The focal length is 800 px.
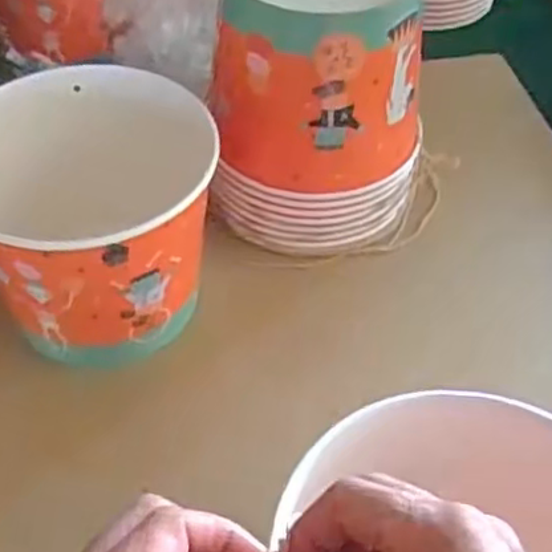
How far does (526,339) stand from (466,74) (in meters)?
0.28

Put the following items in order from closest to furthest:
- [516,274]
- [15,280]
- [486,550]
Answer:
[486,550] → [15,280] → [516,274]

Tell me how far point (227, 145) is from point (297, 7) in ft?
0.35

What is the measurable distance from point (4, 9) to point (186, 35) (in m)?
0.15

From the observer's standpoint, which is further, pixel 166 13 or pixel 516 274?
pixel 166 13

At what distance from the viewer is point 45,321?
485 mm

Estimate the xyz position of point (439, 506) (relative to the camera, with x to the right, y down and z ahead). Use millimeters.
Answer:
(53, 75, 264)

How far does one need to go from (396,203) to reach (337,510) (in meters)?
0.34

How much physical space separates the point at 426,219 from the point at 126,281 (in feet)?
0.87

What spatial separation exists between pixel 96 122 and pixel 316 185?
6.20 inches

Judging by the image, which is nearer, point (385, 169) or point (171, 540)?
point (171, 540)

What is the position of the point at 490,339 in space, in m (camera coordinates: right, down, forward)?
(0.150, 0.044, 0.565)

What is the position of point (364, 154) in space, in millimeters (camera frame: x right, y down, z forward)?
(59, -82, 536)

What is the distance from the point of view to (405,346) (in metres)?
0.56

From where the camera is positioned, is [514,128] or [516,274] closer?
[516,274]

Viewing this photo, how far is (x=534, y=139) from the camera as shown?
677mm

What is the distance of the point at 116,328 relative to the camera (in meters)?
0.48

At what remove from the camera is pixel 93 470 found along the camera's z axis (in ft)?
1.68

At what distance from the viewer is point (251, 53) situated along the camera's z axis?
1.629 feet

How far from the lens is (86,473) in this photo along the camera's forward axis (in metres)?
0.51

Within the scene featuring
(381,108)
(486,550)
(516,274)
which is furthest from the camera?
(516,274)

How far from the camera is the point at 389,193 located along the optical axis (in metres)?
0.58

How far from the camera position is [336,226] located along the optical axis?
0.58m
